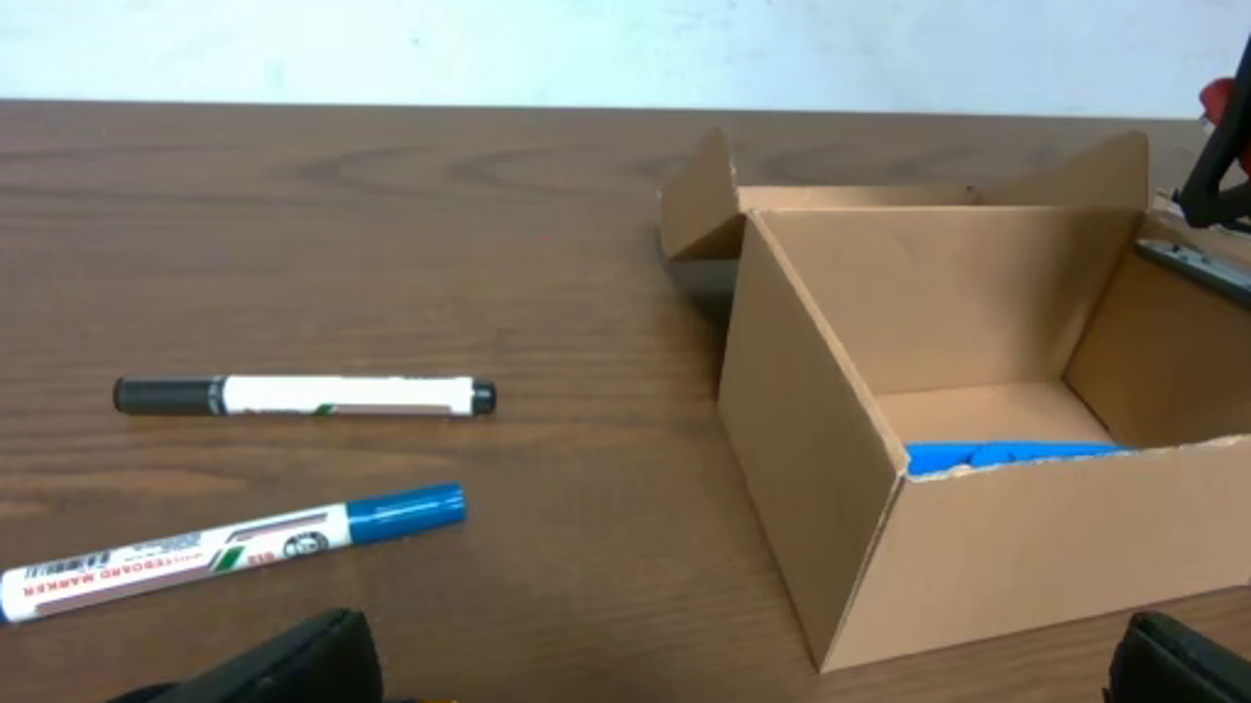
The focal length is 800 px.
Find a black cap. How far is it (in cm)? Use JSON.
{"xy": [140, 395], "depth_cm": 30.2}
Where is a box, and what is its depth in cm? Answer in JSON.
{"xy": [958, 312], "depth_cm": 36.3}
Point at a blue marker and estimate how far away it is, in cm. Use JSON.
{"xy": [50, 589], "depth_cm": 23.6}
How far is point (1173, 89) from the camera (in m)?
0.762
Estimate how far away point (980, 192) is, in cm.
48.2
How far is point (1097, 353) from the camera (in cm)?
39.0
